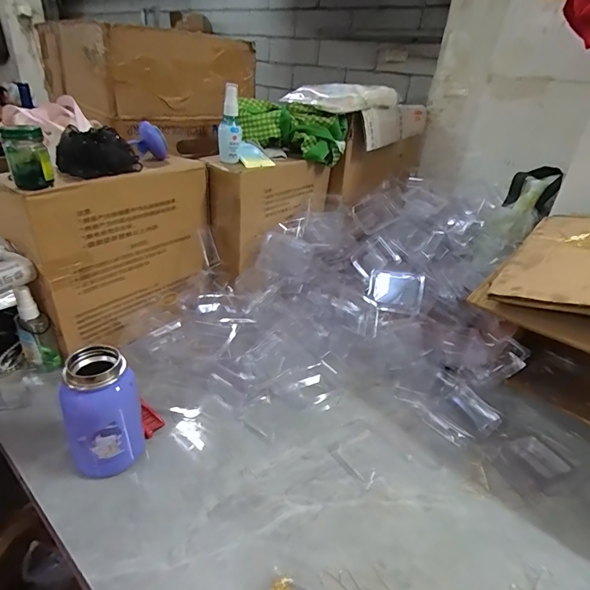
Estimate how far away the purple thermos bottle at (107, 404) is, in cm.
43.1
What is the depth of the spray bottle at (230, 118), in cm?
65.6
